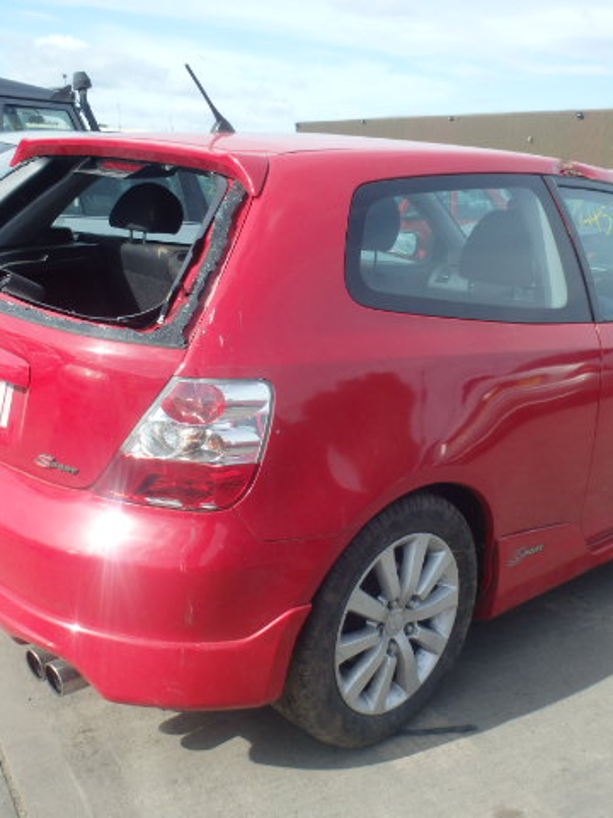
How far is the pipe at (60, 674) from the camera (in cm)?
193.2
